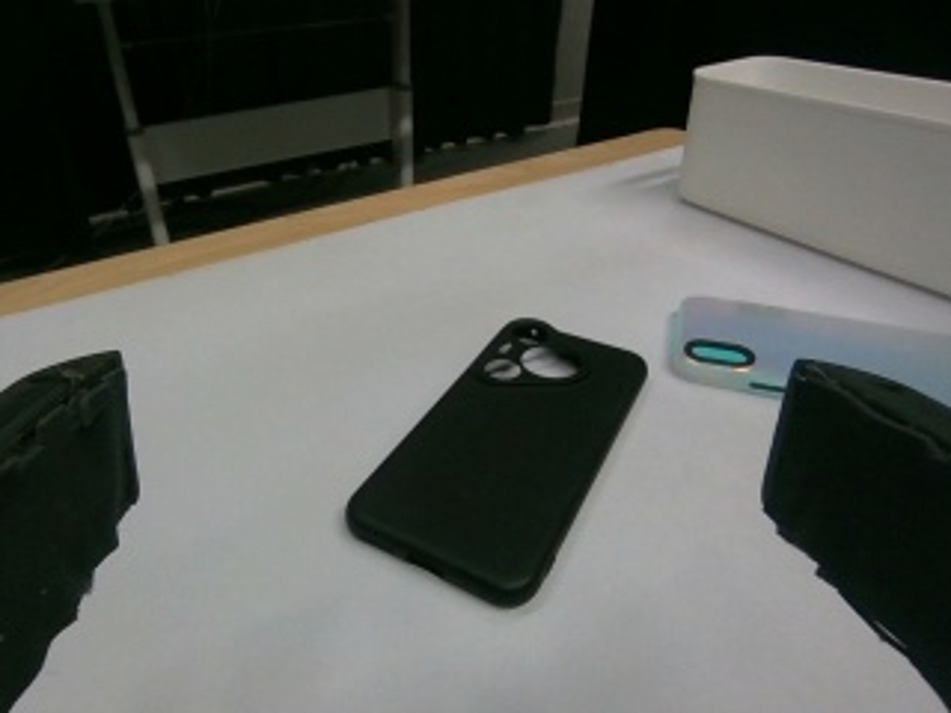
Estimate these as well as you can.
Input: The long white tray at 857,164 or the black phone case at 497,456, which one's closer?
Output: The nearer one is the black phone case.
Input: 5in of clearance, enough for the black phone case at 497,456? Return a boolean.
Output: true
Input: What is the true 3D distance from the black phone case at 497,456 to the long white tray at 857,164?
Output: Just about 12.1in.
